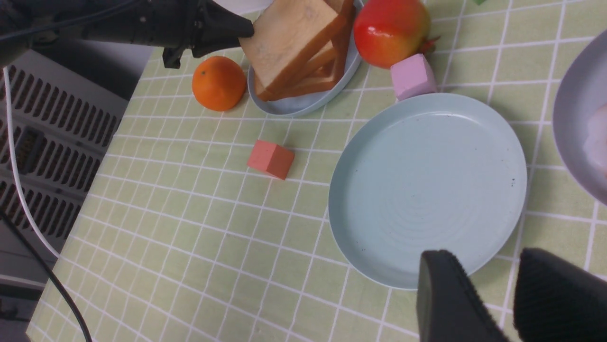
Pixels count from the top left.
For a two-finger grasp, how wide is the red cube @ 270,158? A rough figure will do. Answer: around 5 cm
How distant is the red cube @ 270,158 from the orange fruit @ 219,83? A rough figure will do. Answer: around 17 cm
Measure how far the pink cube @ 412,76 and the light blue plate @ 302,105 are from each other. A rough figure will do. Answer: around 17 cm
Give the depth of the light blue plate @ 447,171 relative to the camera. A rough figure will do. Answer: around 40 cm
